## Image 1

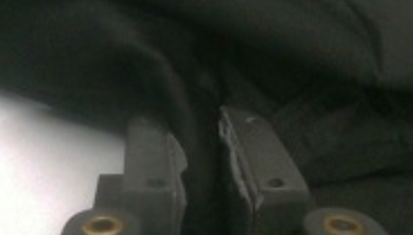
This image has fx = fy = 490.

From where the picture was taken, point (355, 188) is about 131 mm away.
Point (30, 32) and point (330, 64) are 70 mm apart.
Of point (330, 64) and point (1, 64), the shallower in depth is point (1, 64).
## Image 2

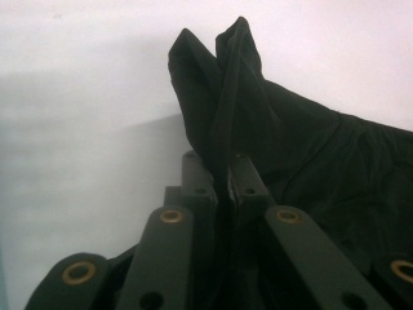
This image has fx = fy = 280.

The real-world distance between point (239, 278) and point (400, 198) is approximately 234 mm.
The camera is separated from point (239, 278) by 80 mm.
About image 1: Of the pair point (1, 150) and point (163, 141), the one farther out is point (1, 150).
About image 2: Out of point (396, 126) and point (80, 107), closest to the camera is point (80, 107).
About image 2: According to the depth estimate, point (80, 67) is 177 mm from the camera.
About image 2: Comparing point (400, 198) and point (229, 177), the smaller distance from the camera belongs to point (229, 177).
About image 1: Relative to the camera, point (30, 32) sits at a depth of 98 mm.
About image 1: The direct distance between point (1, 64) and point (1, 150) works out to 26 mm.
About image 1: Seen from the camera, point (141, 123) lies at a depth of 97 mm.
